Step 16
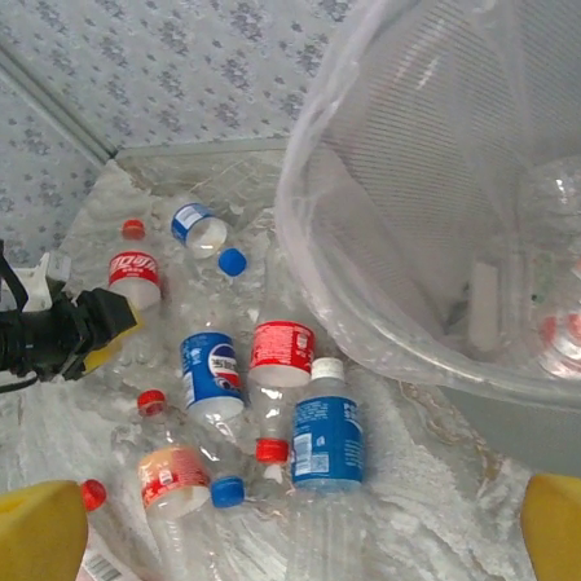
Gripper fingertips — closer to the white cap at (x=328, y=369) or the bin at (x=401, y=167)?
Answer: The bin
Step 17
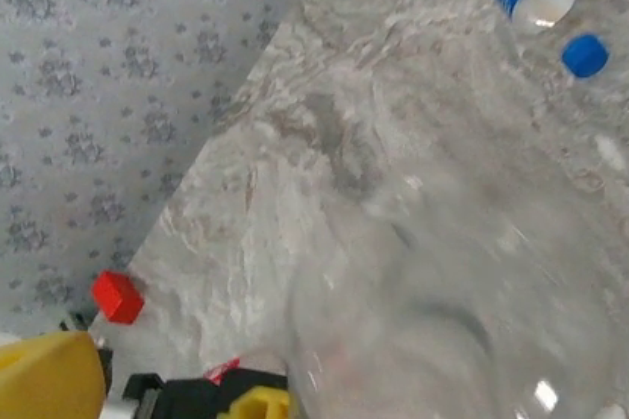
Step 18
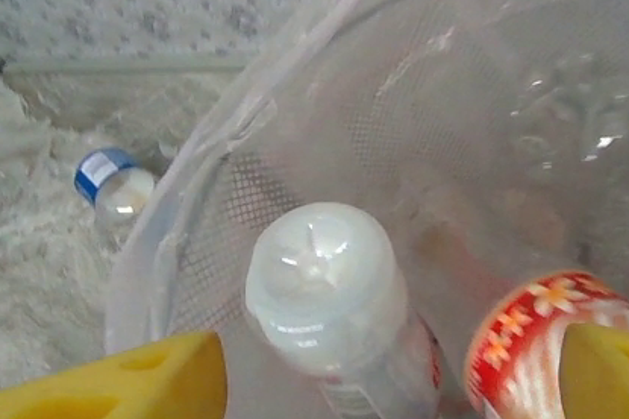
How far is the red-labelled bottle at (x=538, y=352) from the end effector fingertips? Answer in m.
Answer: 0.094 m
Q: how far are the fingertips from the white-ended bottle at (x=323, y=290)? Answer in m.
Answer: 0.106 m
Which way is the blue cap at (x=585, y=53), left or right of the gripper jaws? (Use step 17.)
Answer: Right
